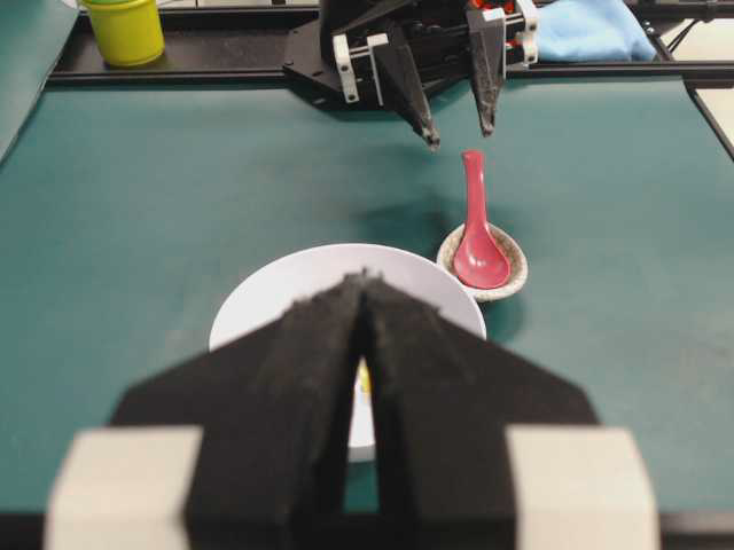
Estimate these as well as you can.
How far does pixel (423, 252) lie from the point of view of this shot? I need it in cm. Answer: 46.7 centimetres.
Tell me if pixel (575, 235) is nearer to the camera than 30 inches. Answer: Yes.
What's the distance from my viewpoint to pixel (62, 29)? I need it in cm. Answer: 67.7 centimetres.
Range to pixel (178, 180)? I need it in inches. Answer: 21.1 inches.
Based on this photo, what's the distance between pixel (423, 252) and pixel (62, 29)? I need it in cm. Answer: 43.6 centimetres.
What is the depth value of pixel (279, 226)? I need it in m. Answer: 0.491 metres.
